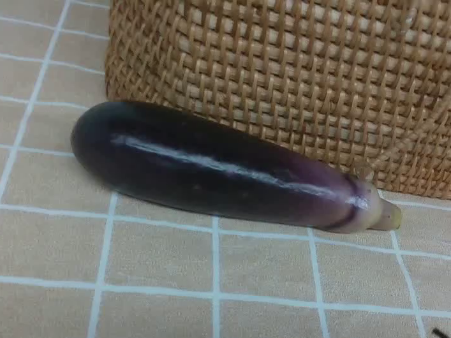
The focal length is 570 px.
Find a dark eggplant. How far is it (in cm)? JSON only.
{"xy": [169, 157], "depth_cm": 25.6}
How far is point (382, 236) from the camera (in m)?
0.319
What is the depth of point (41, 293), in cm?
23.9
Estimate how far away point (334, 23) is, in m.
0.268
